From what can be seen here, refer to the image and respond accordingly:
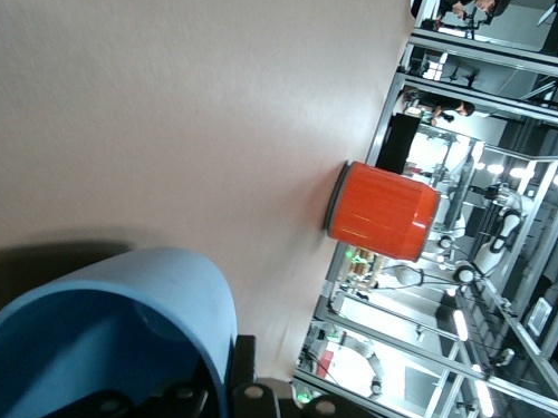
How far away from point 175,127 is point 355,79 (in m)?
0.56

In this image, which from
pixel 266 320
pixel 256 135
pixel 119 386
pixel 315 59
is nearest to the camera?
pixel 119 386

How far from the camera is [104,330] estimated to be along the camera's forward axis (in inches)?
7.70

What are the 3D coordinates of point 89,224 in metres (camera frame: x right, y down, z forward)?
(-0.078, 0.006, 0.175)

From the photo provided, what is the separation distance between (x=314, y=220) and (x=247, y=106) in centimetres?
51.0

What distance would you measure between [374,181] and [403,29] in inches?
22.33

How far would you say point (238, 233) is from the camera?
0.38 metres

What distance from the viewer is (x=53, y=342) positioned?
16.3 centimetres

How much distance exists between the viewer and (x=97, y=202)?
176 millimetres

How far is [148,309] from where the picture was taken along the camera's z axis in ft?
0.72

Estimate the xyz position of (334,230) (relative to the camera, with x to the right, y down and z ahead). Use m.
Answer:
(0.119, 0.046, 0.949)

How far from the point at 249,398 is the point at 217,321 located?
39 mm

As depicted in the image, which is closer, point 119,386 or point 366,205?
point 119,386

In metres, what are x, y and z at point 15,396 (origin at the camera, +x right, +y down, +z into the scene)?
(-0.092, 0.065, 0.144)

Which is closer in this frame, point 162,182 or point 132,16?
point 132,16

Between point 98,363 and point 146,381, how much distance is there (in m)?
0.03

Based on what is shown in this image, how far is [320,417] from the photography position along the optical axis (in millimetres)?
106

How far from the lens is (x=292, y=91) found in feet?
1.30

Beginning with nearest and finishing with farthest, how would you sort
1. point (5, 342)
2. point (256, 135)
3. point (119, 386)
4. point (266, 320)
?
point (5, 342) < point (119, 386) < point (256, 135) < point (266, 320)

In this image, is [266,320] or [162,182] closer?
[162,182]

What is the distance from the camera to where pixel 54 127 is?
0.459 feet

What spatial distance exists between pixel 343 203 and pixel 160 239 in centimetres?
70.0

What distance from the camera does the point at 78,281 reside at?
123mm
